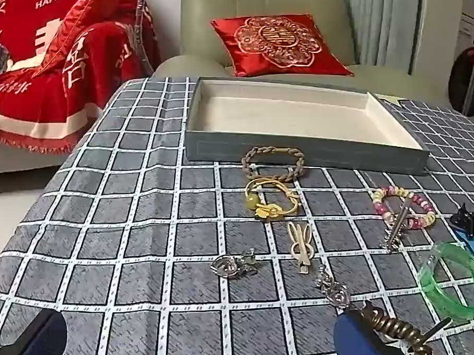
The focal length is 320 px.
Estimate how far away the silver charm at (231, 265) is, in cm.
24.3
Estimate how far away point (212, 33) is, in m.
1.145
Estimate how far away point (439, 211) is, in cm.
27.8
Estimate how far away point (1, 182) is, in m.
1.323
